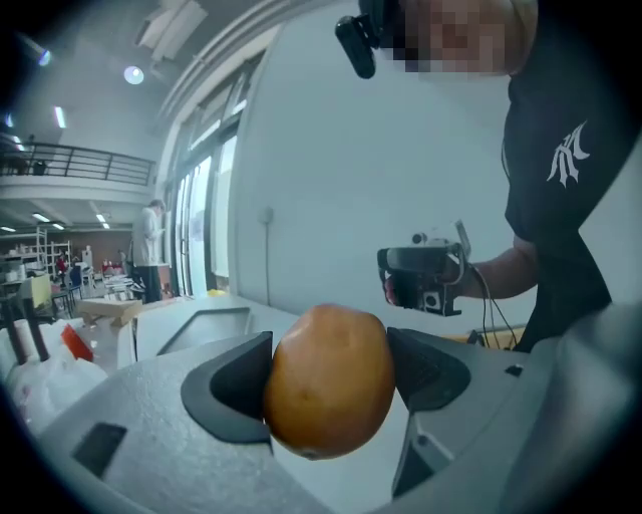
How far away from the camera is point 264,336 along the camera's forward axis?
0.307ft

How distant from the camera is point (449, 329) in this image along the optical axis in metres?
0.498

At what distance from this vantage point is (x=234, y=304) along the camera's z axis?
2.443 feet

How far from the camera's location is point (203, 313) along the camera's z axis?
54.5cm

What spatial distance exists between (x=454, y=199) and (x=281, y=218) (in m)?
0.851

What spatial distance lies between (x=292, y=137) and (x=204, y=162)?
1.866 meters

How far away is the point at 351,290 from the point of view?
0.682 m

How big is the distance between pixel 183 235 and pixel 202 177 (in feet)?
3.004

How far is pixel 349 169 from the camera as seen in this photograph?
65.7 cm

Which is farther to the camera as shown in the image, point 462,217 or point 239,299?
point 239,299

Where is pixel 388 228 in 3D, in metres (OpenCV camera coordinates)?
(0.276, -0.119, 0.607)

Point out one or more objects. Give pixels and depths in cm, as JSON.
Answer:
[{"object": "round golden-brown bun", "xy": [330, 380], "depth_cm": 7.4}]

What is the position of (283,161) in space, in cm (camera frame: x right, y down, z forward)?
(-23.7, -56.5, 79.4)

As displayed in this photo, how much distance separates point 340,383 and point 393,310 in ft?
2.076

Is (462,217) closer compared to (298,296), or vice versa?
(462,217)

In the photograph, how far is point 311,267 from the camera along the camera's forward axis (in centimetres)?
75.7

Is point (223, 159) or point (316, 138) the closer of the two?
point (316, 138)

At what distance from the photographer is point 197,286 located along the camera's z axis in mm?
1771
